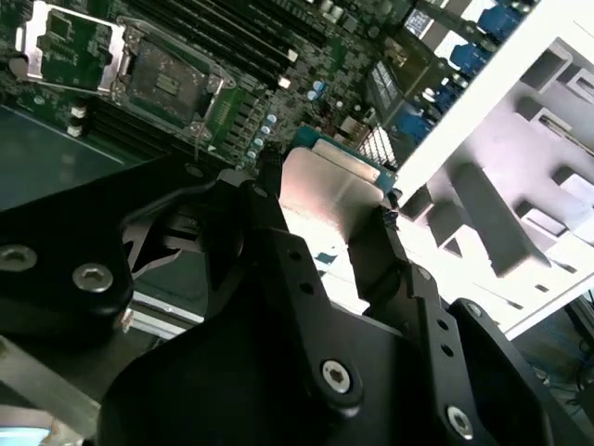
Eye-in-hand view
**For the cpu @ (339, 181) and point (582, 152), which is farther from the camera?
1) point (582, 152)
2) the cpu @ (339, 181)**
1)

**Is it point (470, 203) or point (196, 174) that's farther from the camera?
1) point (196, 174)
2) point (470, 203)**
2)

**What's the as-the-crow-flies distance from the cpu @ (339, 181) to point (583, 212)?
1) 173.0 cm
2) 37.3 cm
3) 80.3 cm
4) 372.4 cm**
2)

